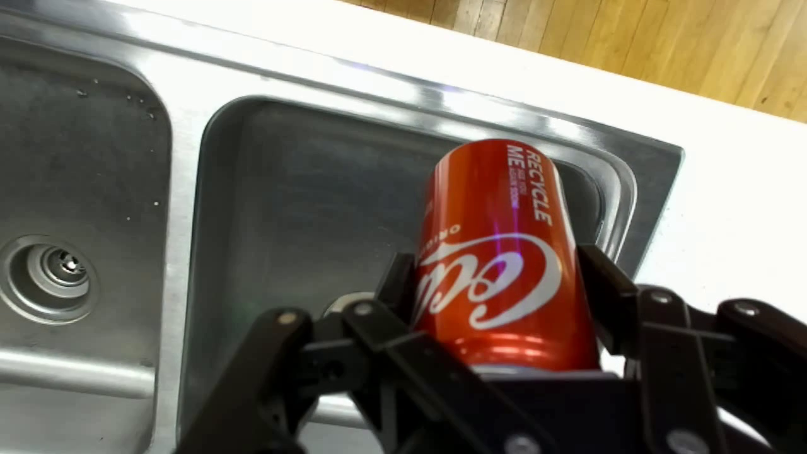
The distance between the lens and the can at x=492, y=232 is 0.141 m.
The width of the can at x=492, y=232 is 0.051 m.
